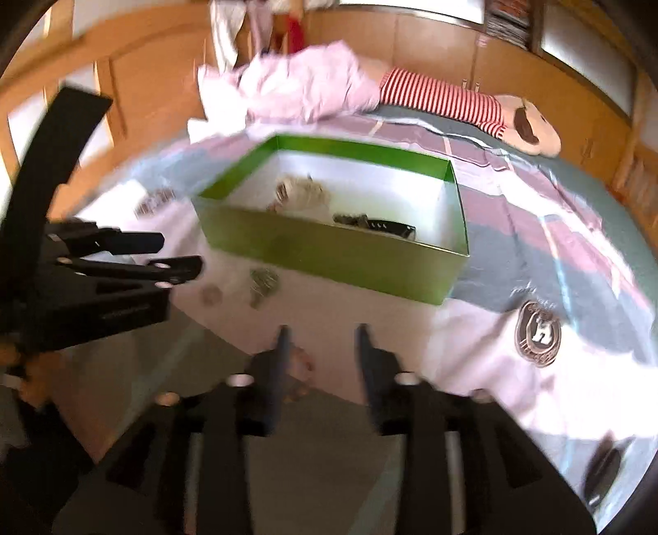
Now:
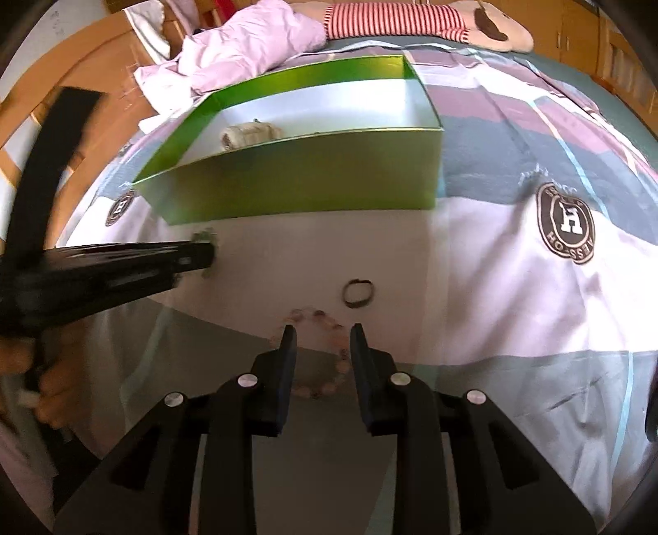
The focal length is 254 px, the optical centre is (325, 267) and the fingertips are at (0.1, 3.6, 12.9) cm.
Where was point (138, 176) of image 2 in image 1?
[189, 191]
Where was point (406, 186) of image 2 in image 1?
[425, 287]
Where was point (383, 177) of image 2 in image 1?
[412, 275]
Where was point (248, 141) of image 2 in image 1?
[301, 199]
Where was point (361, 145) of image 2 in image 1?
[400, 250]
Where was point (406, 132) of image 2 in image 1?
[443, 249]
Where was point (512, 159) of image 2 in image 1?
[510, 274]
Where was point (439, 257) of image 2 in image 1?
[434, 345]
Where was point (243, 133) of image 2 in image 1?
[296, 187]
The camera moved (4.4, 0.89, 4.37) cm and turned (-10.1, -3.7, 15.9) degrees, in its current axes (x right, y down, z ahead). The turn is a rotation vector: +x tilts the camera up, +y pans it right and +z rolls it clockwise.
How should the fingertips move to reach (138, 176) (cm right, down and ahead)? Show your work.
In image 1: (189, 191)
Lens distortion: too large to triangulate
Estimated depth ≈ 19.3 cm
Right of the camera ≈ -18.9 cm
Down from the camera ≈ -9.3 cm
From the fingertips = (right, down, depth) − fingertips = (-18.9, -9.3, 19.3) − (0.1, 3.6, 12.9) = (-19.0, -12.9, 6.4) cm
Between the fingers? no
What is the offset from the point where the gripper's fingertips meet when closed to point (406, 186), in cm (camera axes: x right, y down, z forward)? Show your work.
In image 1: (425, 287)
Lens distortion: small
Corrected for the turn = (425, 287) rotated by (10.1, 3.7, -15.9) degrees = (441, 211)
Disparity in x = 441 − 406 = 35 px
Pixels from centre = 441 − 325 = 116 px
Depth = (focal length × move right − pixels from centre × move ahead) / disparity = (254 × 4.4 − 116 × 4.37) / 35 = (1117.6 − 506.92) / 35 = 610.68 / 35 = 17.4 cm
Right of the camera ≈ 6.0 cm
Down from the camera ≈ -6.0 cm
From the fingertips = (right, down, depth) − fingertips = (6.0, -6.0, 17.4) − (0.1, 3.6, 12.9) = (5.9, -9.6, 4.5) cm
Between the fingers? no
